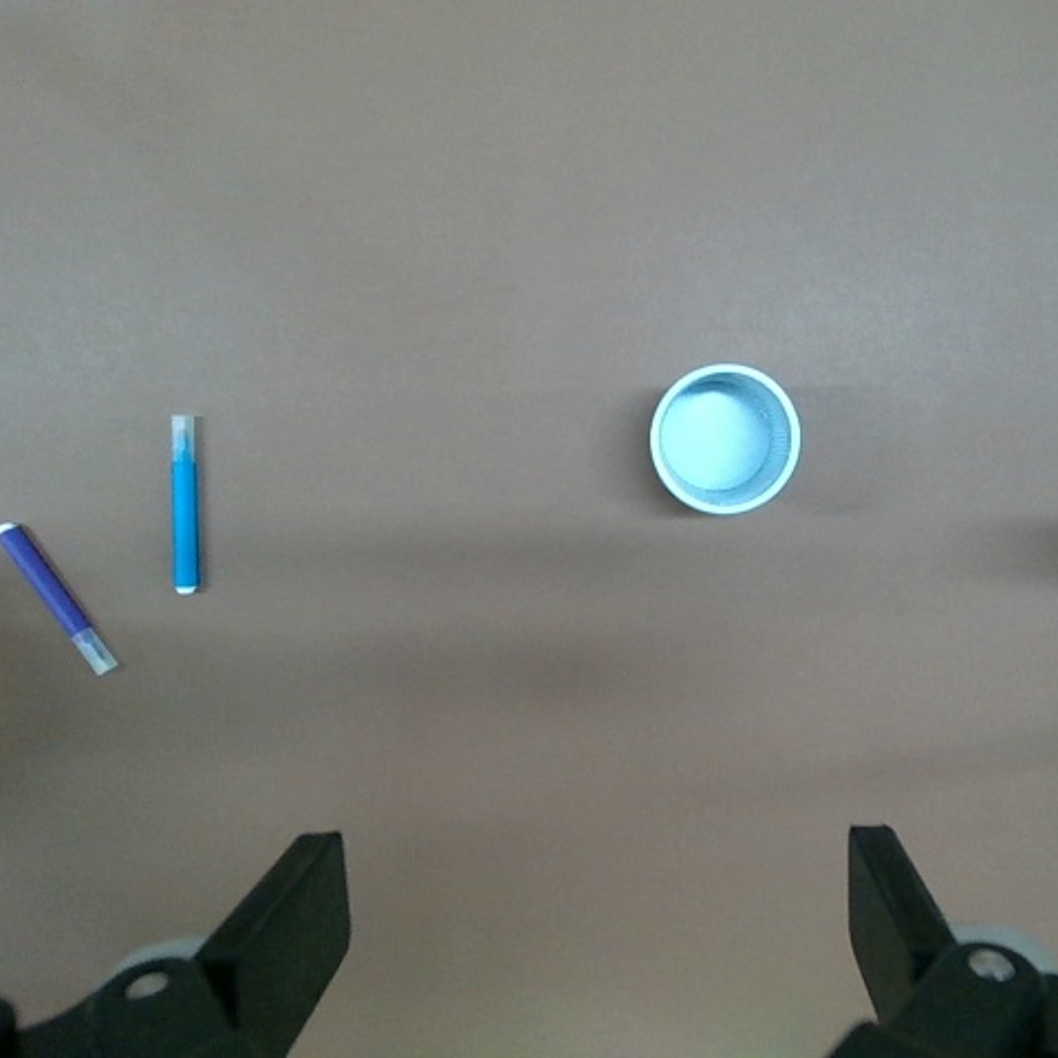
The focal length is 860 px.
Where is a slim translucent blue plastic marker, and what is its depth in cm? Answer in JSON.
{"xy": [181, 424], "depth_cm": 61.9}
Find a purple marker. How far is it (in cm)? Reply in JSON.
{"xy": [12, 534], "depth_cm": 62.9}
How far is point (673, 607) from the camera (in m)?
0.625
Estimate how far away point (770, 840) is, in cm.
64.6
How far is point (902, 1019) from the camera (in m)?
0.094
